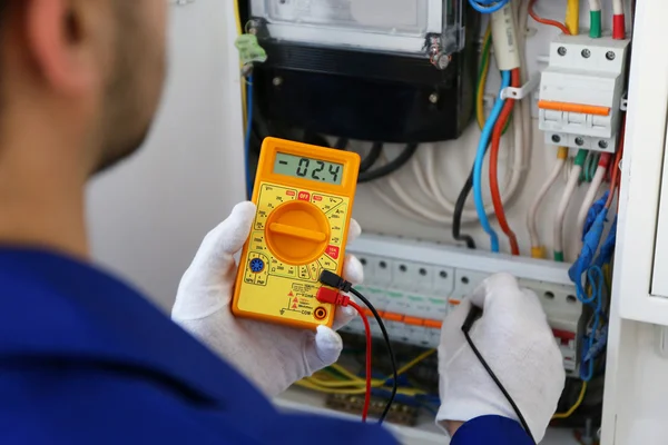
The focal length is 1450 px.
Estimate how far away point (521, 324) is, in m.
1.09
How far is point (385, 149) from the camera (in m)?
1.23
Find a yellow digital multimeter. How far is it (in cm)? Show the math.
Position in the image: (296, 231)
Edges: (274, 320), (316, 147)
Span in the image = √((316 - 274)² + (320 - 147)²) = 178 px
Actual span ≈ 12.5 cm
Depth = focal length × actual span / span in the image = 1450 × 12.5 / 178 = 101.8 cm
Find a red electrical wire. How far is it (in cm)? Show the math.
Position in the image: (494, 166)
Edges: (510, 250), (512, 70)
Span in the image = √((512 - 510)² + (250 - 70)²) = 180 px
Actual span ≈ 14.3 cm
Depth = focal length × actual span / span in the image = 1450 × 14.3 / 180 = 115.2 cm
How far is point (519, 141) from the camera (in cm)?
116.4
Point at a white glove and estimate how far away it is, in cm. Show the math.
Position in the image: (252, 336)
Edges: (194, 260), (318, 369)
Span in the image = √((318 - 194)² + (369 - 260)²) = 165 px
Actual span ≈ 11.7 cm
Depth = focal length × actual span / span in the image = 1450 × 11.7 / 165 = 102.8 cm
